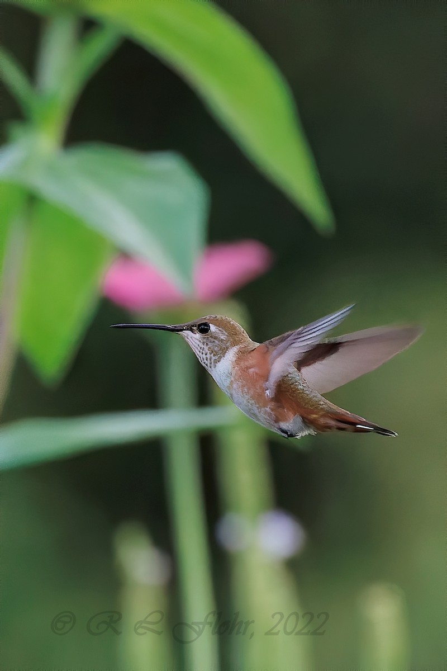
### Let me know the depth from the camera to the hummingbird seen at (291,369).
13 inches

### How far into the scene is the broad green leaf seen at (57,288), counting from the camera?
15 inches

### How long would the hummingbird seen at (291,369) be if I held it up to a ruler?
3 inches

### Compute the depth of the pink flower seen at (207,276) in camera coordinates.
17 inches

